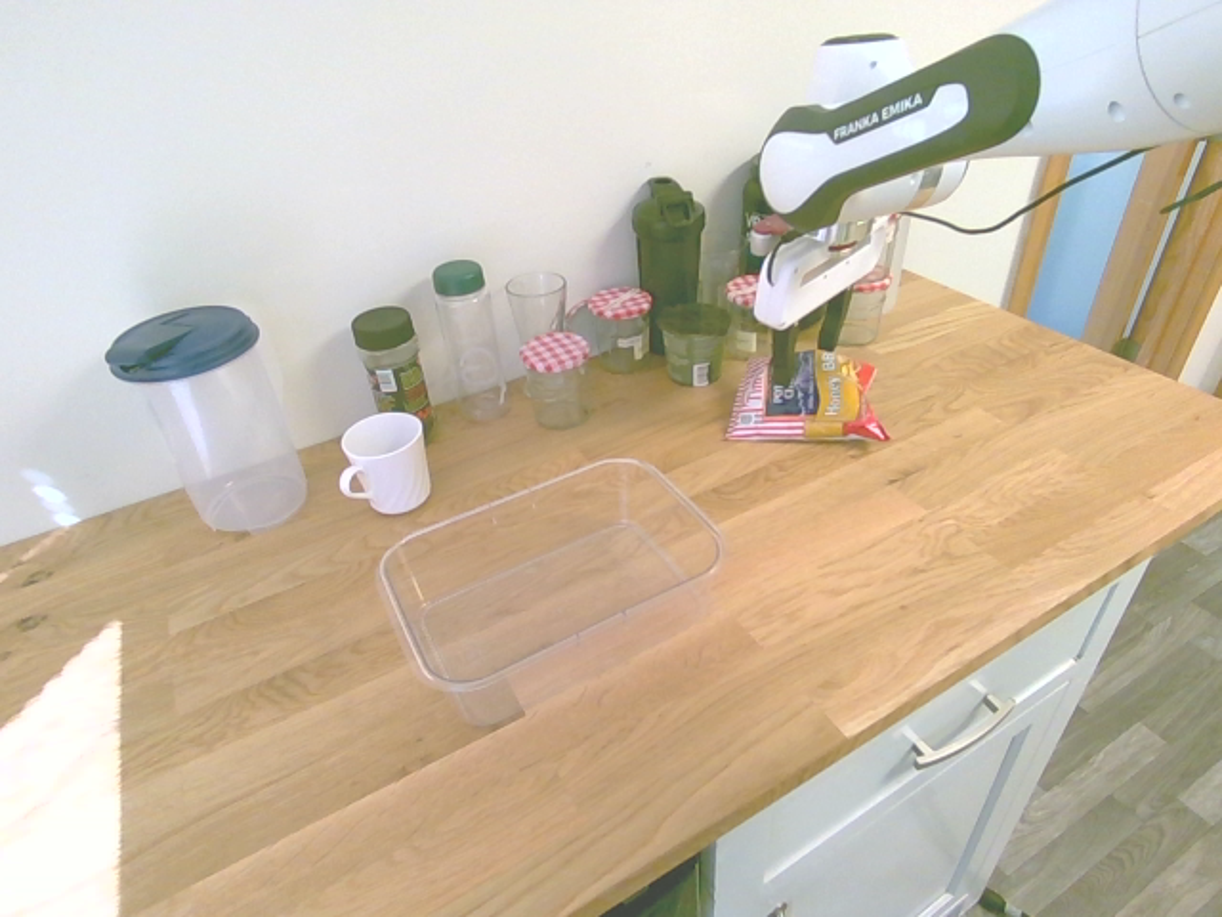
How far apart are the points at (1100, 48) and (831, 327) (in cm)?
47.5
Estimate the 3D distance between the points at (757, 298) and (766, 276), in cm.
3.1
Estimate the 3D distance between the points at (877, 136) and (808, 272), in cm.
23.4
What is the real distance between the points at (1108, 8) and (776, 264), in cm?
34.2
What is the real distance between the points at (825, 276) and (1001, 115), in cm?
33.3
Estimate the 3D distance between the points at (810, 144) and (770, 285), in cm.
17.8
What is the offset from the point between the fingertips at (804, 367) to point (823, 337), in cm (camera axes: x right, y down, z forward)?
2.5, -3.7, 1.0
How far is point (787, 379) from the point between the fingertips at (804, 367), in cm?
5.0
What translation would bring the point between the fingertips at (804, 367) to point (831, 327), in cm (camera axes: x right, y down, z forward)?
3.0, -4.6, -0.4
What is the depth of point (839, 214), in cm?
60.6
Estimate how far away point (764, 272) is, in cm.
73.9
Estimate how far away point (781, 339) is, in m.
0.810
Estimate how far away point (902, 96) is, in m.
0.496
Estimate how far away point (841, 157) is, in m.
0.554
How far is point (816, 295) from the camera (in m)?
0.780
